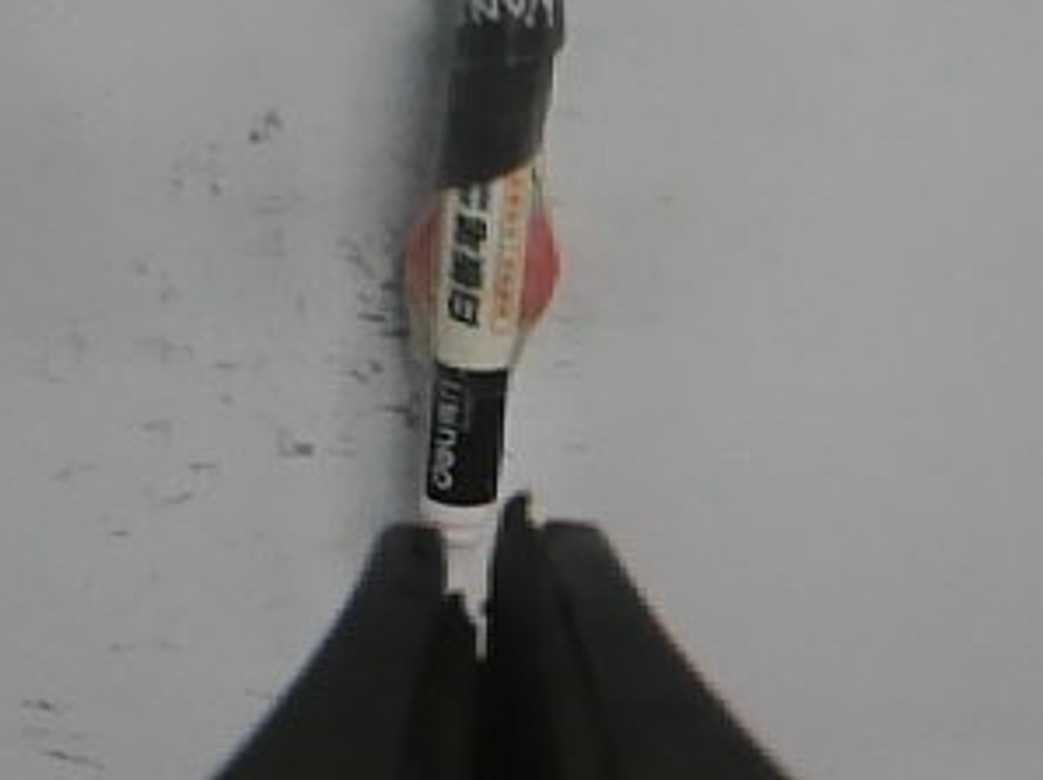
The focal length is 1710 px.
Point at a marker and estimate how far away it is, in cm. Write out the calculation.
Location: (484, 257)
Opposite edges: (407, 259), (554, 264)
Size in pixels = sqrt((554 - 407)**2 + (264 - 259)**2) = 147 px
True size ~ 2.8 cm
Distance from the camera = focal length * true size / size in pixels = 1710 * 2.8 / 147 = 32.6 cm
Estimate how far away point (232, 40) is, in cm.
32.6
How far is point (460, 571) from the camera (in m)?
0.334
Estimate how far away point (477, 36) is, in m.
0.298
